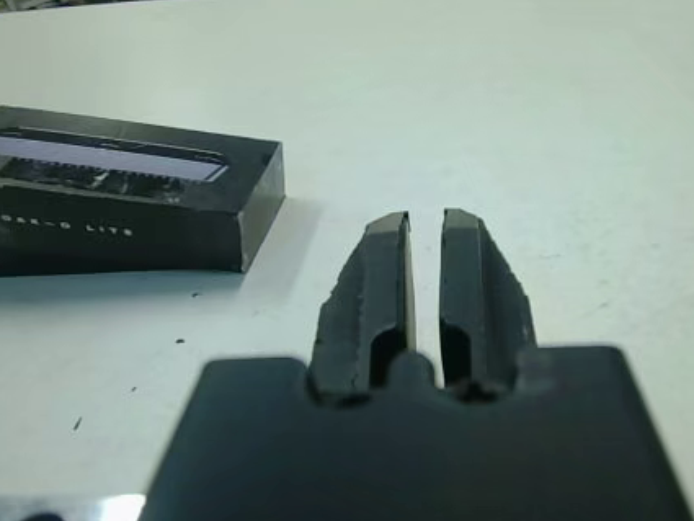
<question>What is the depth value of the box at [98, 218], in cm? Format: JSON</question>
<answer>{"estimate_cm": 17.4}</answer>
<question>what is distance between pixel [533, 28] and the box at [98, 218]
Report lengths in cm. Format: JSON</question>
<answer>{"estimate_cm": 35.5}</answer>
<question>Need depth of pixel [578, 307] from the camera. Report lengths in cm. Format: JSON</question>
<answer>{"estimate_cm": 13.7}</answer>
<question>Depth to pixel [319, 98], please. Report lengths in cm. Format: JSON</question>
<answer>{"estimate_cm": 31.0}</answer>
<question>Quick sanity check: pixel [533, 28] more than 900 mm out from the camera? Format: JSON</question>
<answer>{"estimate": false}</answer>
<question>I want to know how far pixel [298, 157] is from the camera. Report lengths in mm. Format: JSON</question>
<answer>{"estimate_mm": 246}</answer>
